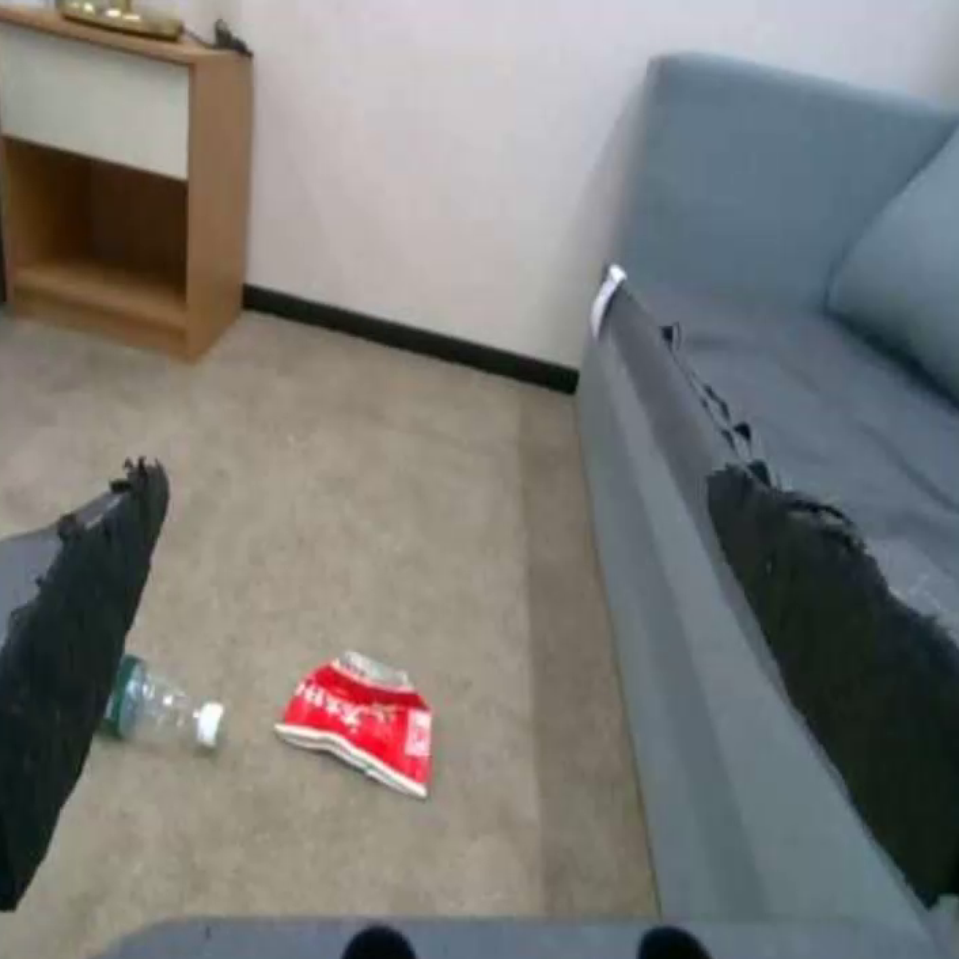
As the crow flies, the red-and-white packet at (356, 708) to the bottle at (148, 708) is 0.22m.
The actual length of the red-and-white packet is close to 0.16m.
